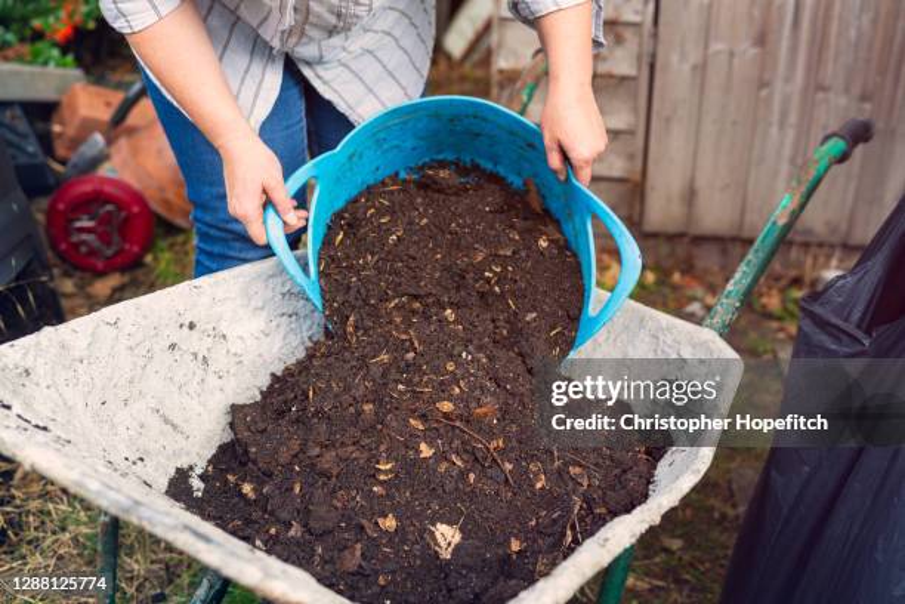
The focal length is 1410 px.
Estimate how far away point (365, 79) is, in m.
1.543
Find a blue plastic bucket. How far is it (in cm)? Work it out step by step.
Location: (454, 144)
Opposite edges: (309, 162), (629, 233)
Apparent size = sqrt((629 - 309)**2 + (233 - 162)**2) = 328 px
Real size ~ 34.0 cm
Distance = focal length * real size / apparent size = 1410 * 34.0 / 328 = 146.2 cm
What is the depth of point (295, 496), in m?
1.287
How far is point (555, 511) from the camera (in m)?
1.280
